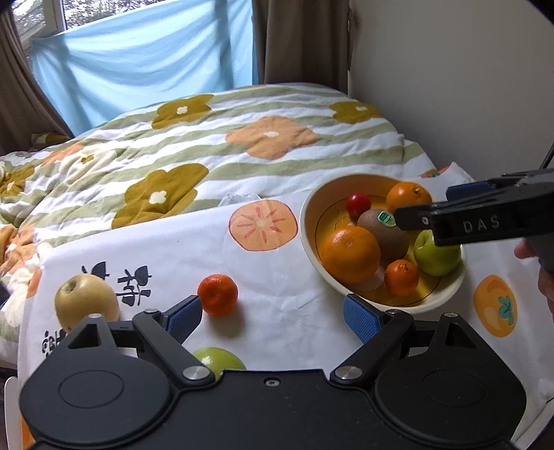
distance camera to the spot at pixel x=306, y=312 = 0.242 m.
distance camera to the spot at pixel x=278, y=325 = 0.234 m.
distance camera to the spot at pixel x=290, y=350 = 0.218 m.
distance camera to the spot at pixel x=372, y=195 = 0.330 m.
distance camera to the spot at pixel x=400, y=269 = 0.227 m.
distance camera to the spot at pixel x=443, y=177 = 0.369 m.
